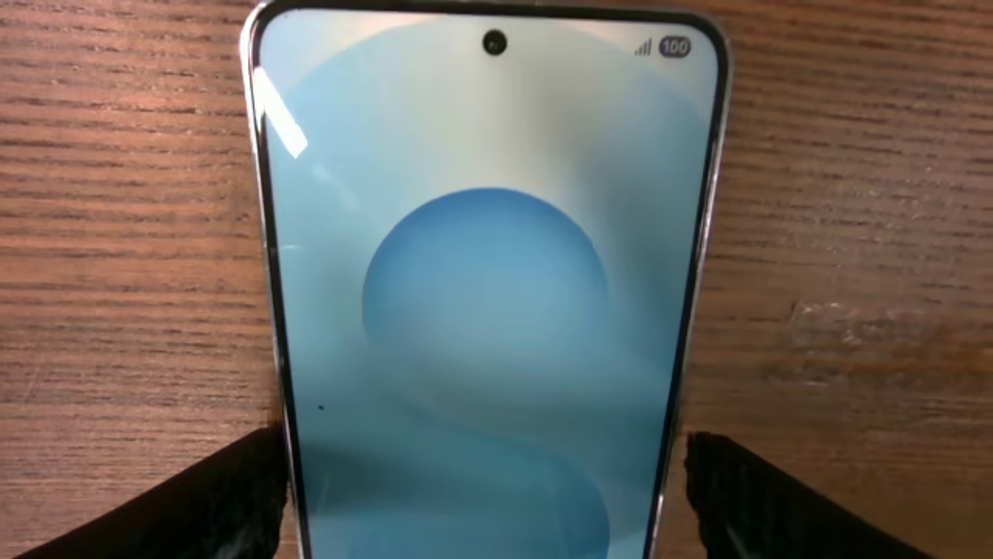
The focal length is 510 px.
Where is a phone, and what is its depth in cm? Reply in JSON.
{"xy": [487, 134], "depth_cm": 8.1}
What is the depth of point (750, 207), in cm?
9.1
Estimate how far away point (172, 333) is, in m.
0.090
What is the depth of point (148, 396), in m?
0.093
